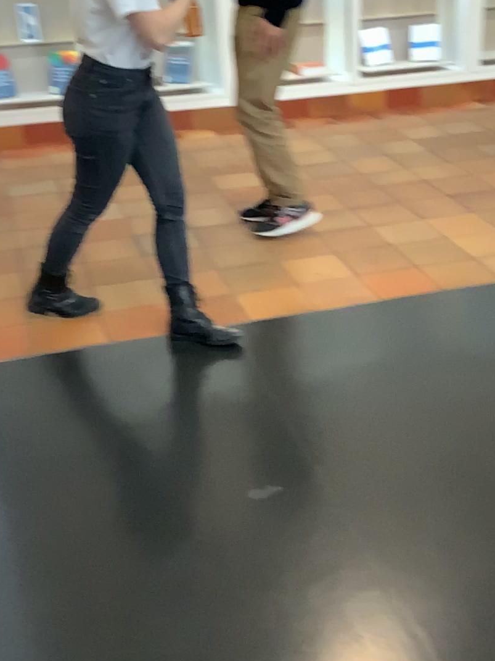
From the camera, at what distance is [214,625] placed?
2091 mm

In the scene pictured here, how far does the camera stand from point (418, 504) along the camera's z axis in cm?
245

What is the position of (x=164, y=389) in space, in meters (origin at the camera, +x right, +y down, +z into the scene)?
(-0.26, 0.18, 3.04)

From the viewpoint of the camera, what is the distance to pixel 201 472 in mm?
2612

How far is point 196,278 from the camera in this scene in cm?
383

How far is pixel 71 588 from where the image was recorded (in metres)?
2.23

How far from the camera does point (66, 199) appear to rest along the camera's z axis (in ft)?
11.0

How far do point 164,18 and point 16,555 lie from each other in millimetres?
1597

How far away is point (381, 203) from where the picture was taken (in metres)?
4.56

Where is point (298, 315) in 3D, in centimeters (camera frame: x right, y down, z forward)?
(18, -5, 350)

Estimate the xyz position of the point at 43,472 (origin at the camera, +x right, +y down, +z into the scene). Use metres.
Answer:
(-0.54, 0.38, 2.65)

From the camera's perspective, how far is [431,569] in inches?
87.4

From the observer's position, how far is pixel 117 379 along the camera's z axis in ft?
10.2
